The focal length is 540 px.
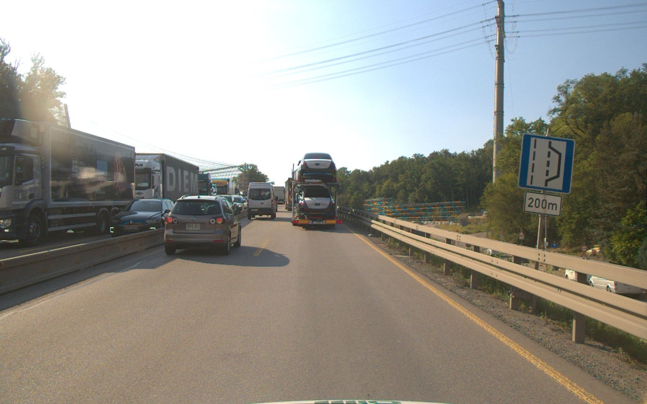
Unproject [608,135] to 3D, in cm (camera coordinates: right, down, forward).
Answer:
(3768, -813, 7338)

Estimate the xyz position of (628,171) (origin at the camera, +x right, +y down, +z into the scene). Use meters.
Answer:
(23.28, -2.03, 42.28)

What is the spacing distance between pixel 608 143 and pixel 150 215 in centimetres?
6859

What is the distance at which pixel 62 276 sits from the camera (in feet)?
34.6

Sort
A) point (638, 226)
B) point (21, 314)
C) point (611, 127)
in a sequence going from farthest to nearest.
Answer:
1. point (611, 127)
2. point (638, 226)
3. point (21, 314)

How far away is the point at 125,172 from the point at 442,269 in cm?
1734

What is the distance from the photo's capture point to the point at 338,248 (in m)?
17.3

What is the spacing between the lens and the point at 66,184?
18777 millimetres

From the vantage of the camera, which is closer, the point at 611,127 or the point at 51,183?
the point at 51,183

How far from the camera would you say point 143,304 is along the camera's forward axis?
7.91 metres

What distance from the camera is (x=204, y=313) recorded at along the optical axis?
288 inches

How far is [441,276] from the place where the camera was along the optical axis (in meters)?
11.7

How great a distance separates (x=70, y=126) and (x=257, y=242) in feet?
25.1

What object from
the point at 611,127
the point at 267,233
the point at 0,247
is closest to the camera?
the point at 0,247

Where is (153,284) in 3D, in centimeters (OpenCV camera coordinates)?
(-314, 147, 974)

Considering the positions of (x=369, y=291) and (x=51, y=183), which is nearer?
(x=369, y=291)

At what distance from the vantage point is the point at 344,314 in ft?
24.0

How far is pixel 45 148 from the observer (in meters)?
17.1

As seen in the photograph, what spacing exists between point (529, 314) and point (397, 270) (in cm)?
449

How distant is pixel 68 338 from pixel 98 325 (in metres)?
0.64

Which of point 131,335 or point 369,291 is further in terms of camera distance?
point 369,291

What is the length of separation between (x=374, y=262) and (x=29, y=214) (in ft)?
34.6

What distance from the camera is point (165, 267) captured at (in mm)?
12182
